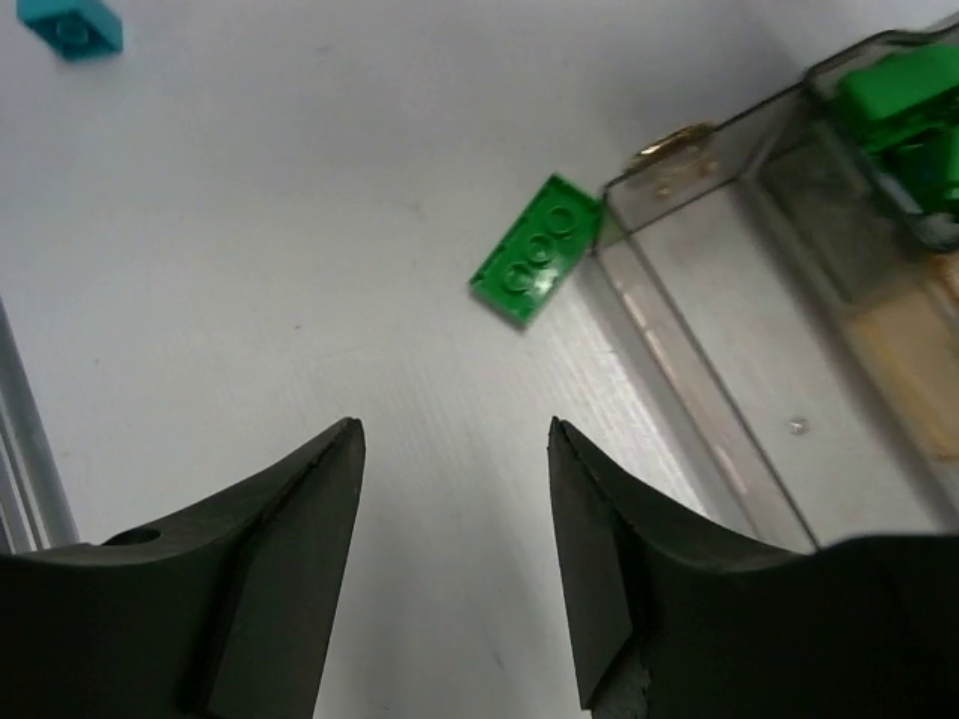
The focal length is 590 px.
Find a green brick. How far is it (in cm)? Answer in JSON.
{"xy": [558, 225], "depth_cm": 26.5}
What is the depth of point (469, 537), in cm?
25.4
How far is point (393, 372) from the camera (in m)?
0.269
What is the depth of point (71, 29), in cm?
29.3
